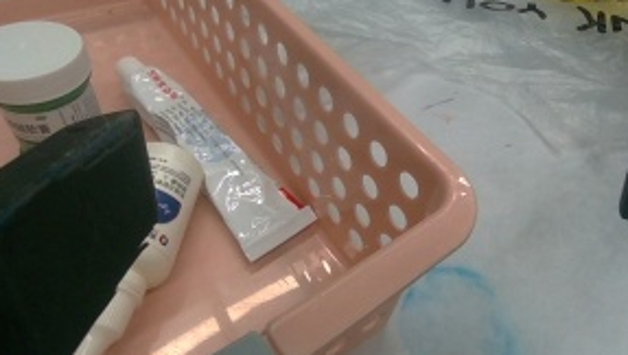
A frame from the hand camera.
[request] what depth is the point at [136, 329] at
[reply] 17.9 cm
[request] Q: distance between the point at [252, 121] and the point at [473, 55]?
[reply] 16.3 cm
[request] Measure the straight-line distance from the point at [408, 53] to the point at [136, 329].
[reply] 21.9 cm
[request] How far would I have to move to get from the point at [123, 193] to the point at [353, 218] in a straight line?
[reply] 11.0 cm
